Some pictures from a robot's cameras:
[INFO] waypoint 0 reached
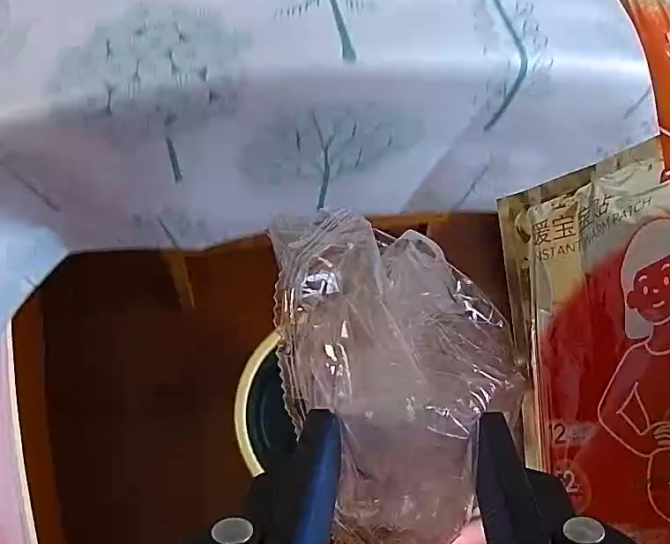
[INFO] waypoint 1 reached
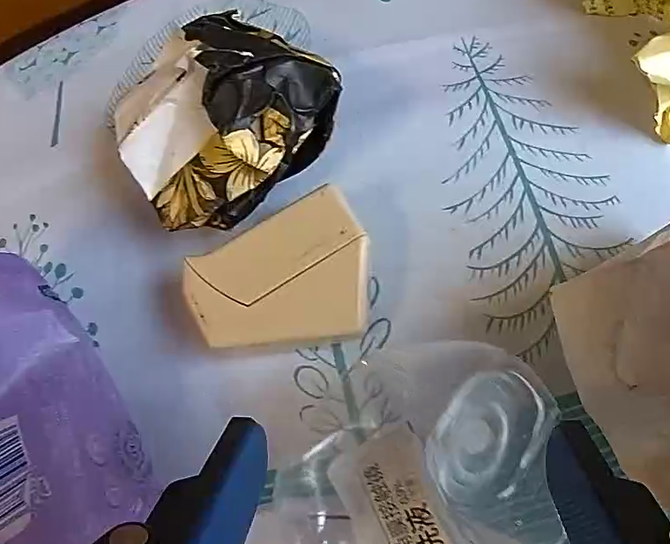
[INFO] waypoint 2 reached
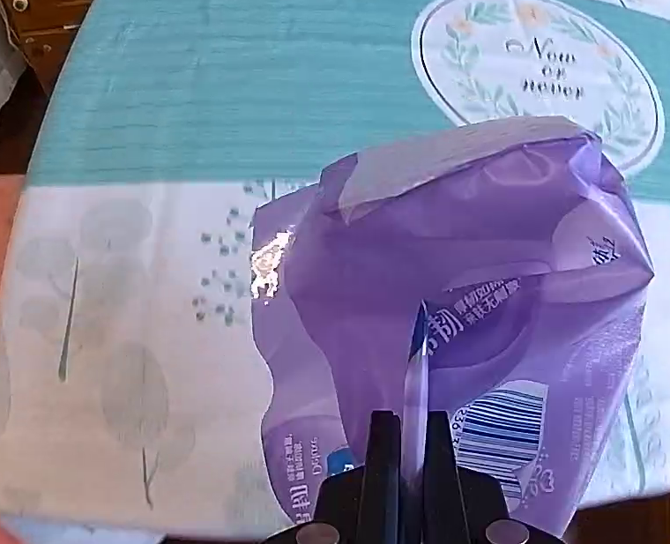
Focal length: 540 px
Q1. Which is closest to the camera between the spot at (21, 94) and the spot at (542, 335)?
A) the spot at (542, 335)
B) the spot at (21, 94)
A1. A

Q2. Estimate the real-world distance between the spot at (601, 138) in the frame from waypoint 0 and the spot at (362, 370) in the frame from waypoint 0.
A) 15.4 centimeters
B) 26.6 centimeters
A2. B

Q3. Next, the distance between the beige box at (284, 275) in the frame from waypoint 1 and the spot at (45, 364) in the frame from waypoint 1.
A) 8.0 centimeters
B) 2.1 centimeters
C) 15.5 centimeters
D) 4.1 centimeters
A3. A

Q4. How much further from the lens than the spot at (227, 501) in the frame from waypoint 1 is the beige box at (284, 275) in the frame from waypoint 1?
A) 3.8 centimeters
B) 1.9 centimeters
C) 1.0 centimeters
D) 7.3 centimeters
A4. D

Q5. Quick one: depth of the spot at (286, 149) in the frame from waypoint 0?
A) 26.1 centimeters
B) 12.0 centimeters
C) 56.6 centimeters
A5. A

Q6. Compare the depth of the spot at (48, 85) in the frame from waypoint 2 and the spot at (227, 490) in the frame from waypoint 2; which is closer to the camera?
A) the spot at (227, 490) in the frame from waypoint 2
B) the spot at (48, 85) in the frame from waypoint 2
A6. A

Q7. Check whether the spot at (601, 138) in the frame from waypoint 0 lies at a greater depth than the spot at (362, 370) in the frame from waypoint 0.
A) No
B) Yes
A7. B

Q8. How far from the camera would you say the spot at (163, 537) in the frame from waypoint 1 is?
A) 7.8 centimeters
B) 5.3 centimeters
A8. A

